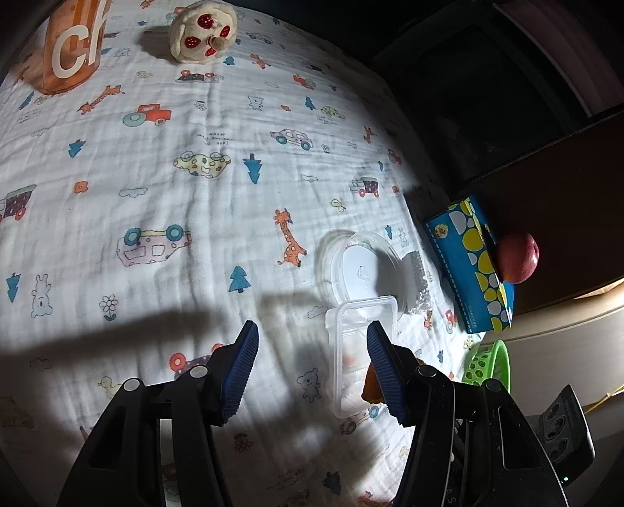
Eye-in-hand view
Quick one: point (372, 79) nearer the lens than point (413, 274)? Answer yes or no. no
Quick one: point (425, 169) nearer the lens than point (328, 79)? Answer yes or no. no
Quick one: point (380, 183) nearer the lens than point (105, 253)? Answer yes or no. no
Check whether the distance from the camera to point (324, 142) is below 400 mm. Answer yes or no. yes
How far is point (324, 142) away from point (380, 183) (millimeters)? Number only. 98
